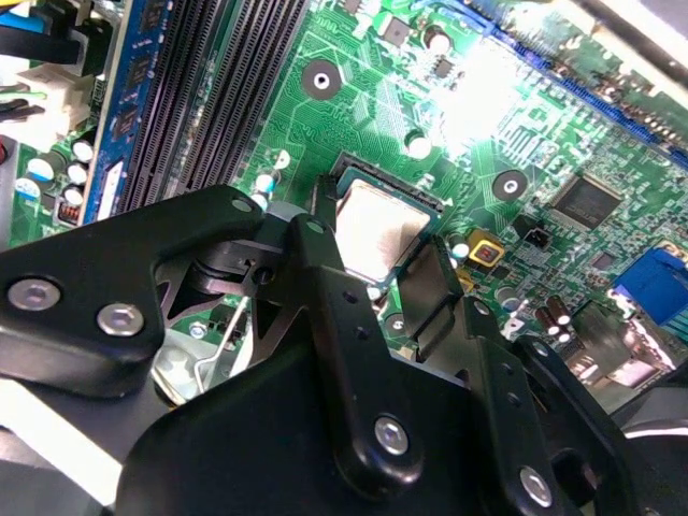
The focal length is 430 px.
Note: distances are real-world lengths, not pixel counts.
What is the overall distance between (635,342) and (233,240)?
6.35 inches

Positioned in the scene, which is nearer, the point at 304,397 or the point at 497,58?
the point at 304,397

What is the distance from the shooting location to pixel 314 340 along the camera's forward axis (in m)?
0.081

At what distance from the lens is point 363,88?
0.133 metres

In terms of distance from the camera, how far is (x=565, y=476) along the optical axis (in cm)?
9.8

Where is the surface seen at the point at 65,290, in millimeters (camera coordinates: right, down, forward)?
(-43, 5, 65)

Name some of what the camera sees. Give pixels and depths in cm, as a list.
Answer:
- cpu [378,219]: 14.7 cm

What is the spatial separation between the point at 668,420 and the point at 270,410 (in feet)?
0.453

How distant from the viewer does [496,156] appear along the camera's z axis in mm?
146

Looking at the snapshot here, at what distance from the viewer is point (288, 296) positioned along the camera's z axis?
0.326ft

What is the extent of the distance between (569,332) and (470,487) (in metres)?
0.130

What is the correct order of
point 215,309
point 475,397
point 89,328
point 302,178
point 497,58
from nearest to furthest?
point 89,328 < point 475,397 < point 497,58 < point 302,178 < point 215,309

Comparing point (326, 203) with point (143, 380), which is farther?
point (326, 203)

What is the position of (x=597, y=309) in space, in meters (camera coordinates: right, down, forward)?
(0.107, 0.023, 0.177)

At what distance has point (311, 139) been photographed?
142 mm

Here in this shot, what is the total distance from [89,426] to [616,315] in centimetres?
19.7

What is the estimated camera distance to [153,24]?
0.346 ft

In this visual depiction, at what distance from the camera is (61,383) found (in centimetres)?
6.1
